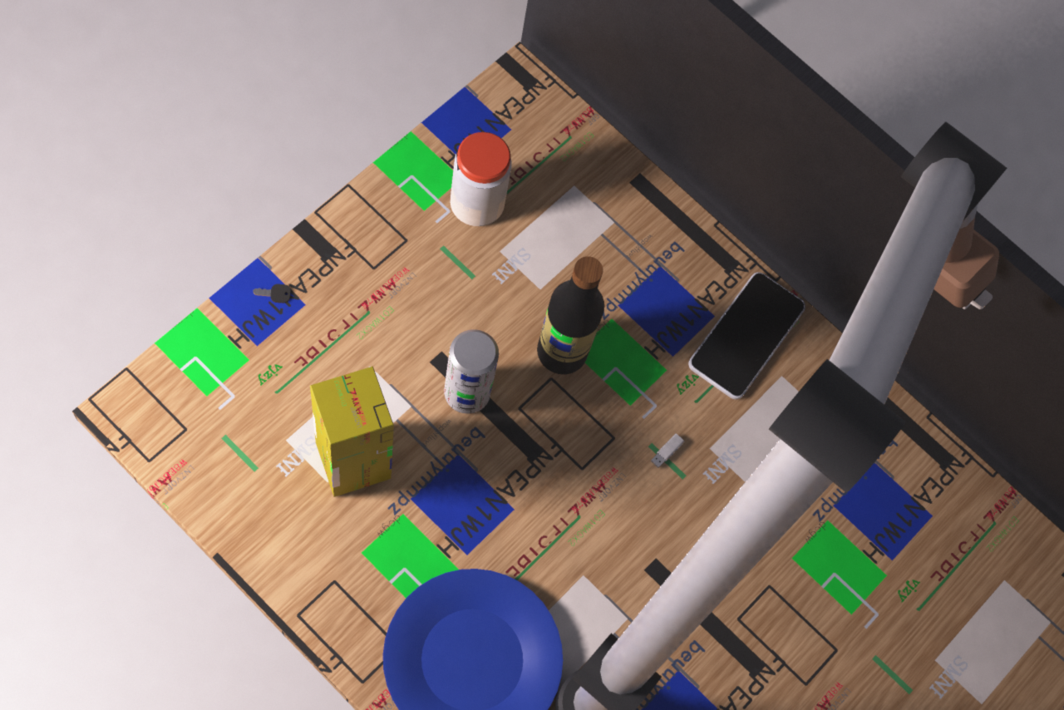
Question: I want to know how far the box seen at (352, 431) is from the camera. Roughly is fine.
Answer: 1.6 meters

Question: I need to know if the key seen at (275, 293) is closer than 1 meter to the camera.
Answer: No

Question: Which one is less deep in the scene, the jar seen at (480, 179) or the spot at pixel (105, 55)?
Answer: The jar seen at (480, 179)

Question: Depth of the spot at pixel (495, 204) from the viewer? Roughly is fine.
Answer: 1.8 meters

